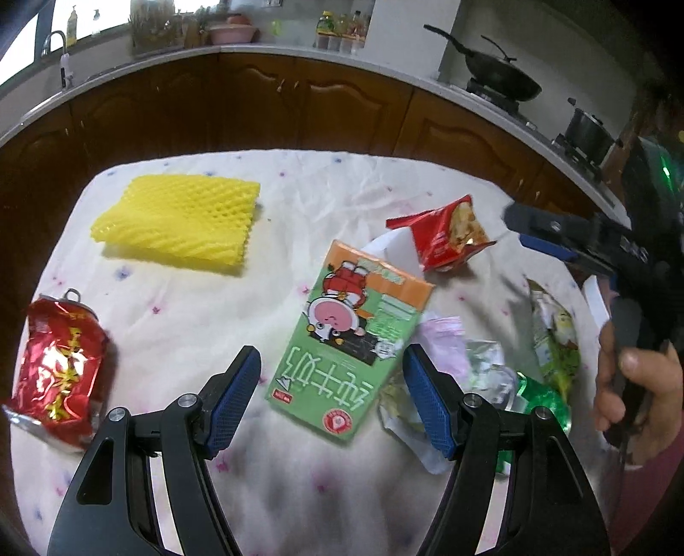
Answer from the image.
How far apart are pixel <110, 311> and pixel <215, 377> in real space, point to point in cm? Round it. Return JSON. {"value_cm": 12}
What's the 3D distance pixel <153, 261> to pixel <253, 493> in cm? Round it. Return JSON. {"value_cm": 17}
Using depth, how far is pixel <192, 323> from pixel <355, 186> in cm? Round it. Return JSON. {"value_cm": 21}
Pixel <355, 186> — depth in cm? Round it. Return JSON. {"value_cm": 27}
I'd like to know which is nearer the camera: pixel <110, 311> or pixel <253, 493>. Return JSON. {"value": "pixel <253, 493>"}
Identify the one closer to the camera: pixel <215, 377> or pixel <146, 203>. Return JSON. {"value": "pixel <215, 377>"}
